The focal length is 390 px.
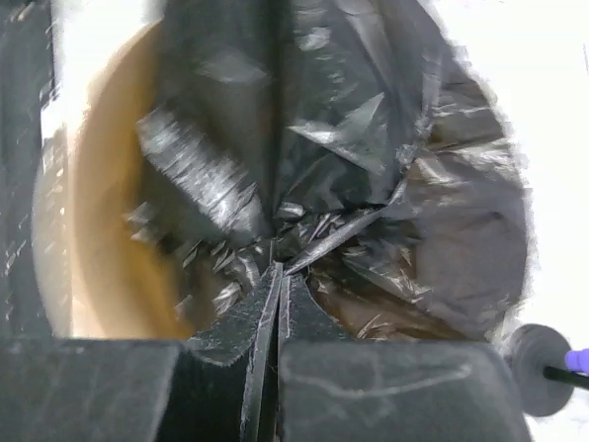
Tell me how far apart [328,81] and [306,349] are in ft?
0.39

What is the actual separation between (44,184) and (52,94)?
0.297 ft

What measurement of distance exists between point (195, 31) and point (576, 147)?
0.61 meters

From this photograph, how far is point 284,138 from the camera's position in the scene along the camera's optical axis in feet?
0.46

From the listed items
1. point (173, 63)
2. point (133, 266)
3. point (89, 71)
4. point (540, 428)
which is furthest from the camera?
point (540, 428)

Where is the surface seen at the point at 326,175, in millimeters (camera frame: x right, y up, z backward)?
(11, 16, -138)

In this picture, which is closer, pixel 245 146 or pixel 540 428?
pixel 245 146

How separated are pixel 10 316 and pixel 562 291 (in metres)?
0.65

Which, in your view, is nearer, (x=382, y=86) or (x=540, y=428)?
(x=382, y=86)

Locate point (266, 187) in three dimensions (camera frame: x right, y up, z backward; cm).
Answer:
(-1.1, 1.3, -14.7)

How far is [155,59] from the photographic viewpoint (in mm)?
172

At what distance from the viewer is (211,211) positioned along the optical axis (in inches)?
6.19

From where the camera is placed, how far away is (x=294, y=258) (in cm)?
13.7

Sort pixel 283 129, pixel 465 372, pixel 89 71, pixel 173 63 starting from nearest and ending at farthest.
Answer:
1. pixel 465 372
2. pixel 283 129
3. pixel 173 63
4. pixel 89 71

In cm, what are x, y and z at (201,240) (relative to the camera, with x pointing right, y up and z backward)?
(-4.0, -0.8, -16.5)

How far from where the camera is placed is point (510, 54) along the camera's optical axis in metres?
0.55

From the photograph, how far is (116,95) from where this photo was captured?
0.568 ft

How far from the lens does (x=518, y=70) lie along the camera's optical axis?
21.71 inches

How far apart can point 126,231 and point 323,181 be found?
11.0 cm

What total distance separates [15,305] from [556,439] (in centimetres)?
64.8

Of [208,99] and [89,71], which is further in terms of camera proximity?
[89,71]

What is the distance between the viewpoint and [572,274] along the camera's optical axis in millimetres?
535

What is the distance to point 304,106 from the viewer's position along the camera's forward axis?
13.8cm
